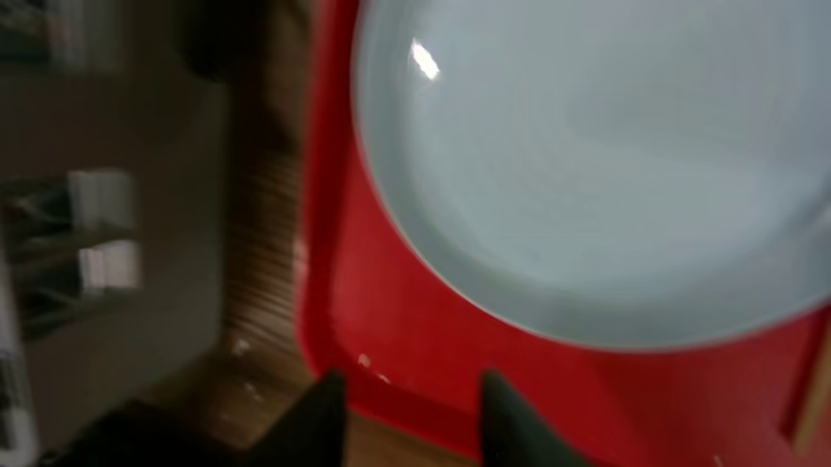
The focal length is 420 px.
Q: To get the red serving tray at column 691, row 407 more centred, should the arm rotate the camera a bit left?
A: no
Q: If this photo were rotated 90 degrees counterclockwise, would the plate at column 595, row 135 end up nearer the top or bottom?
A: top
